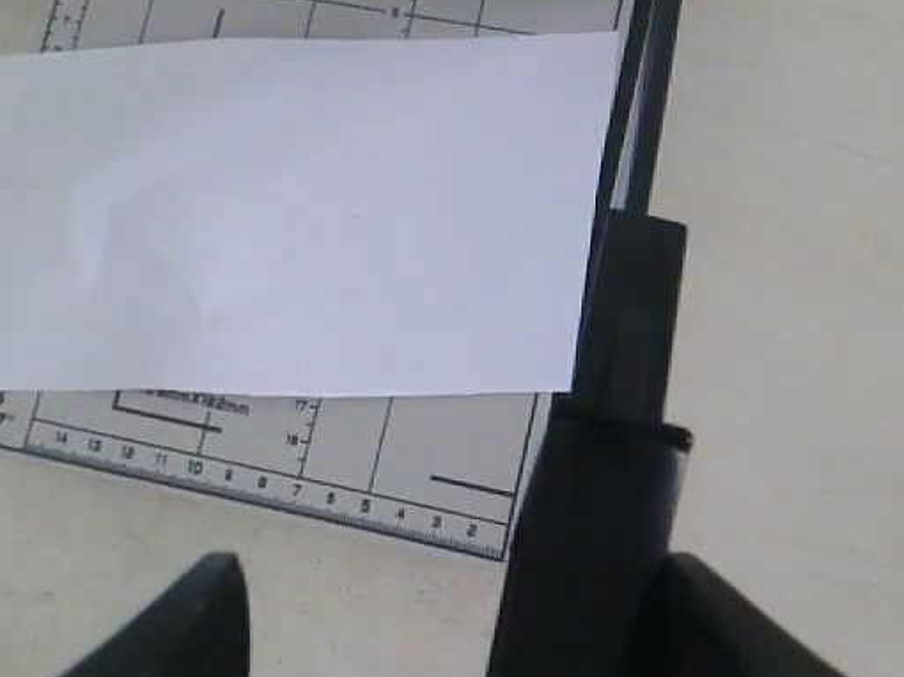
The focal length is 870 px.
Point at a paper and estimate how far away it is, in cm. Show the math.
Location: (252, 217)
Endpoints: (284, 42), (289, 395)
Apparent size = √((289 - 284)² + (395 - 42)²) = 353 px
Actual size ≈ 10.7 cm
Depth = focal length · actual size / apparent size = 870 · 10.7 / 353 = 26.4 cm
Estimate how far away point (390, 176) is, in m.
0.253
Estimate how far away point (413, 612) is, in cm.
27.2
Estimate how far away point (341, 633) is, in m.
0.274
